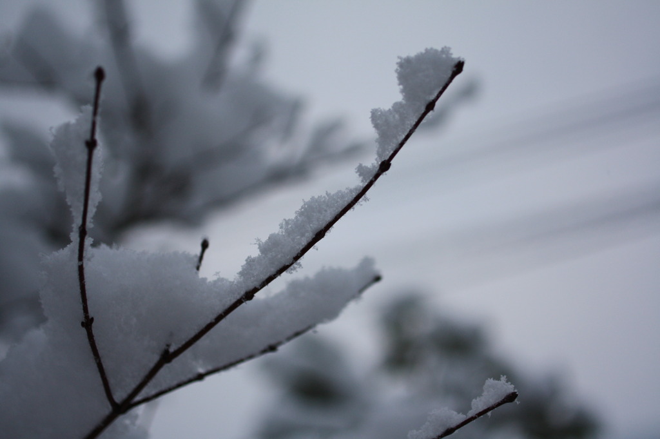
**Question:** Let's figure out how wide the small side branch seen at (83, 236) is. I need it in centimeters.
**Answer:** 0.3 centimetres

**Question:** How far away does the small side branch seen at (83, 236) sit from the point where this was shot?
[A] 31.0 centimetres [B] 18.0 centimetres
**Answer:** [B] 18.0 centimetres

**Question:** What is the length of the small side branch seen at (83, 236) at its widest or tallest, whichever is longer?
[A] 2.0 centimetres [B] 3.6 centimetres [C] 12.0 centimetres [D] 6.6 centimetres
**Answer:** [C] 12.0 centimetres

